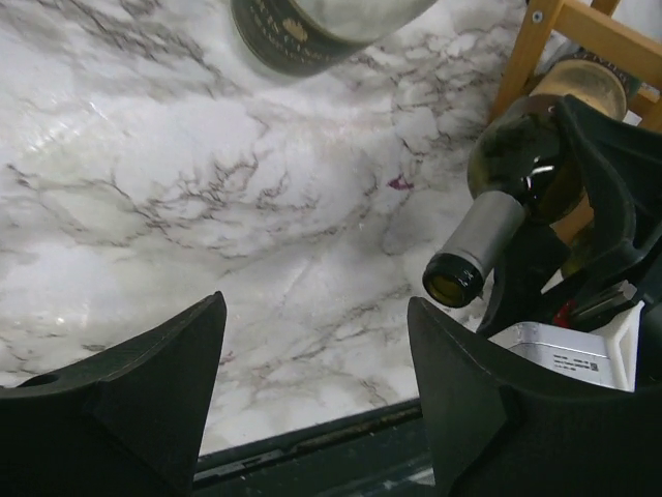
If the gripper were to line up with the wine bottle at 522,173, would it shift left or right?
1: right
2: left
1
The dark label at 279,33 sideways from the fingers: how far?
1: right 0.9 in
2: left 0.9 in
2
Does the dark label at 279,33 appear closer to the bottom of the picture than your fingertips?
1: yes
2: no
2
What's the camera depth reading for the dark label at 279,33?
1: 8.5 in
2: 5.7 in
1
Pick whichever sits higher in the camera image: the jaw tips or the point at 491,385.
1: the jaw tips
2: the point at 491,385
1
